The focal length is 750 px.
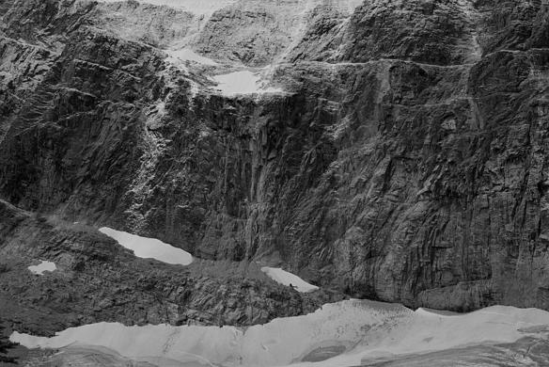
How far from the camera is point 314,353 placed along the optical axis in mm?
72177

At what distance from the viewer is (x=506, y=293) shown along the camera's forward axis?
7520cm

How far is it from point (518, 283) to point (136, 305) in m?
39.0

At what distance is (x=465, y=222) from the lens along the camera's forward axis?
7960 centimetres

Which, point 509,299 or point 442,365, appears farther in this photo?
point 509,299

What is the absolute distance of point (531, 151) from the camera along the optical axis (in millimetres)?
79746

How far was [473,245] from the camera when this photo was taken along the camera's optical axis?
78.4m

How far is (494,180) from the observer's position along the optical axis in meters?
80.2

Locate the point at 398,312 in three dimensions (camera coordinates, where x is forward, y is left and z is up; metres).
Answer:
(77.28, -12.55, -13.14)

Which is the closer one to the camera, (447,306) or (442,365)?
(442,365)

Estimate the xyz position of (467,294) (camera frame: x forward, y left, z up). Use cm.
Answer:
(7678, -1945, -1113)

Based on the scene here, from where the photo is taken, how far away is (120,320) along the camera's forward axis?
7793 cm

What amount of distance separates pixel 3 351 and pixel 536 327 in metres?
61.0

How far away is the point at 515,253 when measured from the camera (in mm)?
76291

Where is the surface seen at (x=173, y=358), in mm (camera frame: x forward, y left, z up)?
(71997, 9678, -16668)

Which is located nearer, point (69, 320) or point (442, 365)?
point (442, 365)

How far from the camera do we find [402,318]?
251 feet

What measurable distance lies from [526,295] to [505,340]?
8.59 m

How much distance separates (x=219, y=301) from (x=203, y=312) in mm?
2101

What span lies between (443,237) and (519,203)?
8.37m

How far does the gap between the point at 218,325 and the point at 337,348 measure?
1273cm
